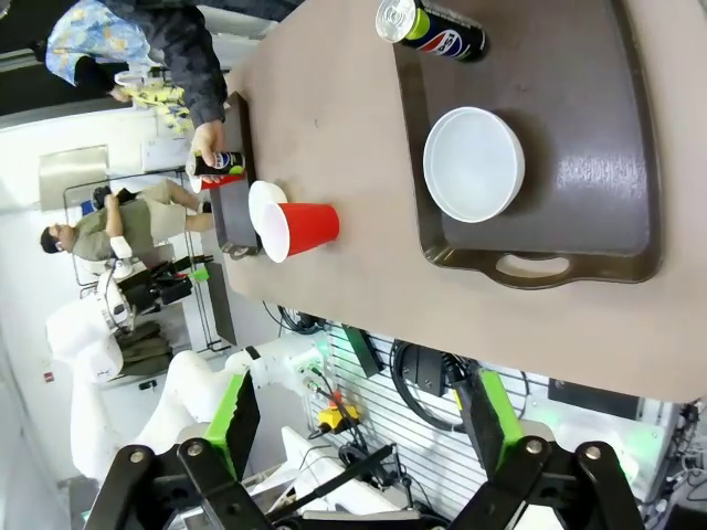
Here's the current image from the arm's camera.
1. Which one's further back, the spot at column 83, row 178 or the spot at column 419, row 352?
Farther: the spot at column 83, row 178
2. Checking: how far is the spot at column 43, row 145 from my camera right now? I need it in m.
It's 2.89 meters away.
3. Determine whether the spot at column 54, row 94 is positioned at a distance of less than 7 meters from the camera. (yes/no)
Yes
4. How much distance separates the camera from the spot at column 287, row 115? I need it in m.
About 0.71 meters.
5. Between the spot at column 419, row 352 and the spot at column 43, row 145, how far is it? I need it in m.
The distance is about 4.07 meters.
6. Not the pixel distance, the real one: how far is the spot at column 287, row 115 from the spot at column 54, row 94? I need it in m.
Approximately 3.87 meters.
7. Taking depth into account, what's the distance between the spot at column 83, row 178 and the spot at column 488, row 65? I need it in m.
Somewhere around 4.07 meters.
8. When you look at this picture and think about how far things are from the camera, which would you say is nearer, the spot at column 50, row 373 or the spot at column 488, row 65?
Going with the spot at column 488, row 65.
